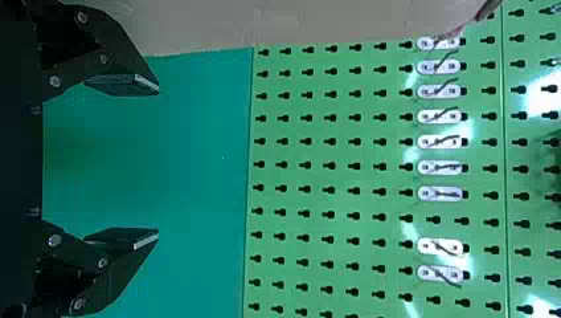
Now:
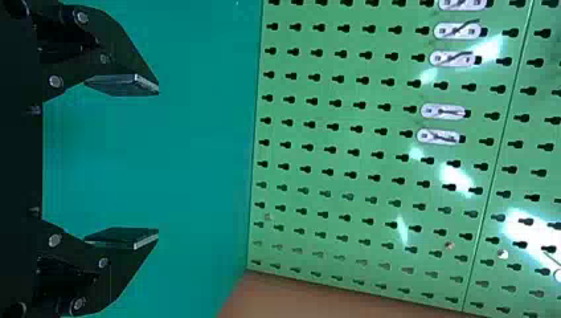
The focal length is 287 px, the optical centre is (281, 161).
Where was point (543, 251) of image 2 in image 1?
out of view
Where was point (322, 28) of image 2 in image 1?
[308, 164]
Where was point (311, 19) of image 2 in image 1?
[297, 157]
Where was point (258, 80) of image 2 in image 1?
[247, 216]
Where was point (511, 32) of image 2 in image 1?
[490, 167]
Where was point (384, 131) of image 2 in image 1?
[382, 267]
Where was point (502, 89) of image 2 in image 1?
[495, 222]
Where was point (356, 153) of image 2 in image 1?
[355, 290]
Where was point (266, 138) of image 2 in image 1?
[257, 278]
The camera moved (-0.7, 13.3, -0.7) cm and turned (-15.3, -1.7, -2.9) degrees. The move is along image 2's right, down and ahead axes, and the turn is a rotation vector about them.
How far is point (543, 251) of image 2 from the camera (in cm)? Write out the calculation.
Match in image 1: out of view, so can't triangulate
Depth ≈ 58.7 cm
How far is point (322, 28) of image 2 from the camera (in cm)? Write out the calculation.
Match in image 1: (308, 164)
Lens distortion: small
Without the rotation = (308, 164) rotated by (15.3, 1.7, 2.9) degrees = (320, 87)
Shift in y = 87 - 28 = 59 px
Pixels from centre = 87 - 161 = -74 px
Depth = (focal length · move down - pixels from centre · move ahead) / shift = (287 · 13.3 - (-74) · (-0.7)) / 59 = (3817.1 - 51.8) / 59 = 3765.3 / 59 = 63.8 cm
